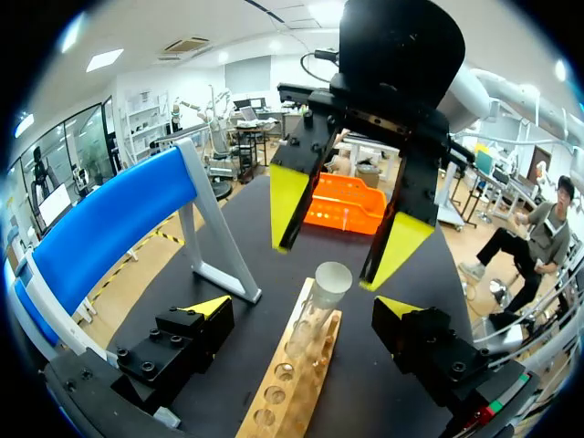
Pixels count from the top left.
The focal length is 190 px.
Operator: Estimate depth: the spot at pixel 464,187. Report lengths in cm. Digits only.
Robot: 303.1
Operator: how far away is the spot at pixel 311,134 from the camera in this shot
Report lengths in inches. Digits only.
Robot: 3.9
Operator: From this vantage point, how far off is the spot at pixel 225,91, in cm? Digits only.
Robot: 248.4
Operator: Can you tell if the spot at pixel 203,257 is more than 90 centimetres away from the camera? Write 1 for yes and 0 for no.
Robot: 0
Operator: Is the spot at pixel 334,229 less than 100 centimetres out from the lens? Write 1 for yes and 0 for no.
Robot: 1
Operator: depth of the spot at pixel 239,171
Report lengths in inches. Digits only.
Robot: 98.1
